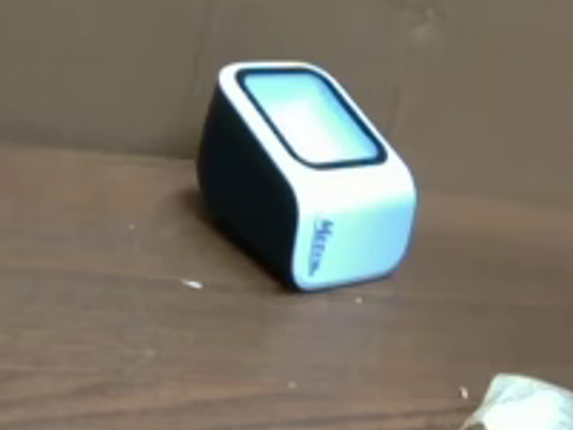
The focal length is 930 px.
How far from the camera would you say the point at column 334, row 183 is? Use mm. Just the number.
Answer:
510
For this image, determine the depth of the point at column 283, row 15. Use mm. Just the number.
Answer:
622
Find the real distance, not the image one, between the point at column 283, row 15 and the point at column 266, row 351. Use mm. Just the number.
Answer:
257
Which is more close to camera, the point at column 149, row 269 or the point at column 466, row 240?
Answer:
point at column 149, row 269
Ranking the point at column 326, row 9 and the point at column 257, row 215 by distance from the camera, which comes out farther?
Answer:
point at column 326, row 9
